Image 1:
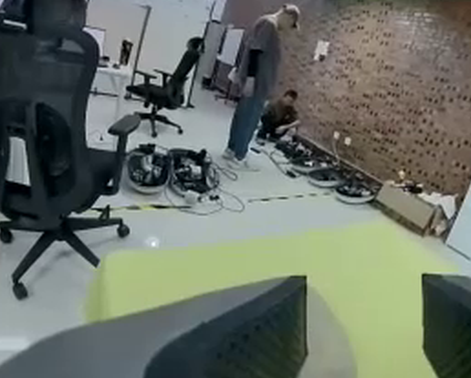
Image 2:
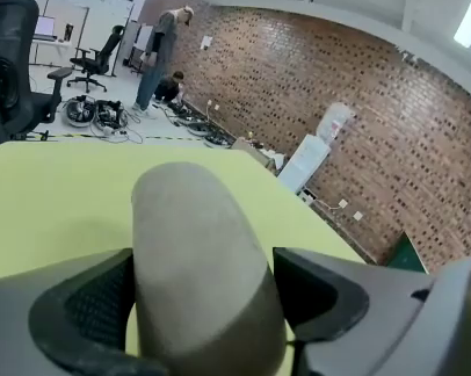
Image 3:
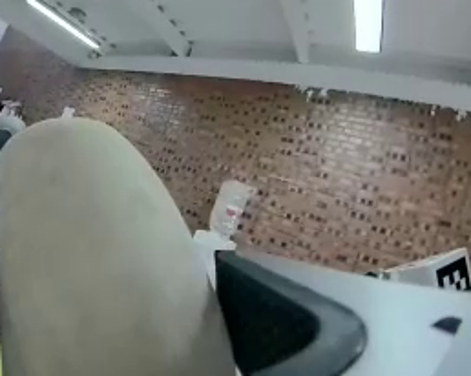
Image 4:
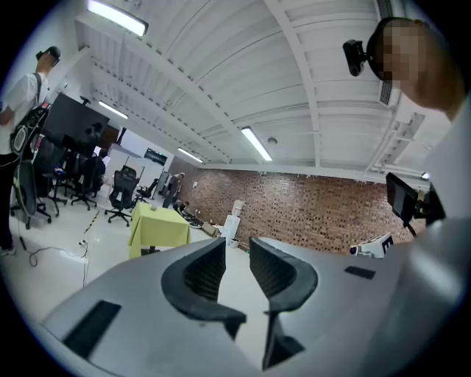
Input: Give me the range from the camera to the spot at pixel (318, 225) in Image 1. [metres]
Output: 2.01 m
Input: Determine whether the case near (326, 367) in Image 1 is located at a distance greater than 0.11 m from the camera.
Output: Yes
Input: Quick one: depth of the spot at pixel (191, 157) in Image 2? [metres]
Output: 0.37 m
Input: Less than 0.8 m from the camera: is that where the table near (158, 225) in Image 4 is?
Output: No
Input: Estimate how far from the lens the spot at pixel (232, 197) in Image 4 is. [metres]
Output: 3.79 m
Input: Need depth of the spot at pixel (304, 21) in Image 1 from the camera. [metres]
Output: 4.21 m
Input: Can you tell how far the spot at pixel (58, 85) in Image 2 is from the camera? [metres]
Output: 0.55 m
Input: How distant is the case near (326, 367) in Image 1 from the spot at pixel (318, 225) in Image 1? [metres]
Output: 1.84 m
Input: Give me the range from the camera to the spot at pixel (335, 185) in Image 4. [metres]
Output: 2.09 m
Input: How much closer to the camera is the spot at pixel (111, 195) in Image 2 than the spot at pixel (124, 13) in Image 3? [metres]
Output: 2.60 m
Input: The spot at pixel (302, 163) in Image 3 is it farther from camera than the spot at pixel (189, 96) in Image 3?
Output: No
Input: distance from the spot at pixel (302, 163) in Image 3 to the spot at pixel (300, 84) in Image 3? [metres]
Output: 0.76 m
